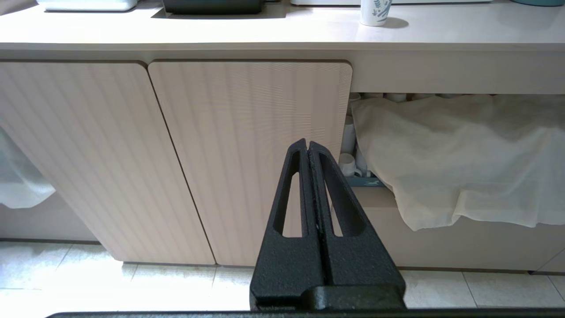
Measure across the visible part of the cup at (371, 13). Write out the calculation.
Physical size ≈ 5.3 cm
Endpoints: (360, 13), (388, 13)
Size in the image = 388 - 360 = 28 px
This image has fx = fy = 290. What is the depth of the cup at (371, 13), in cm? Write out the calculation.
Distance from the camera = focal length × physical size / size in the image = 290 × 5.3 / 28 = 54.9 cm
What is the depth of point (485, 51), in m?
0.53
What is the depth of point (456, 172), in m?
0.85
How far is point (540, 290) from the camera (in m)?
1.07
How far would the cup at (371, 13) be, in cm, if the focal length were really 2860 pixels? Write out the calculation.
Distance from the camera = focal length × physical size / size in the image = 2860 × 5.3 / 28 = 541.4 cm
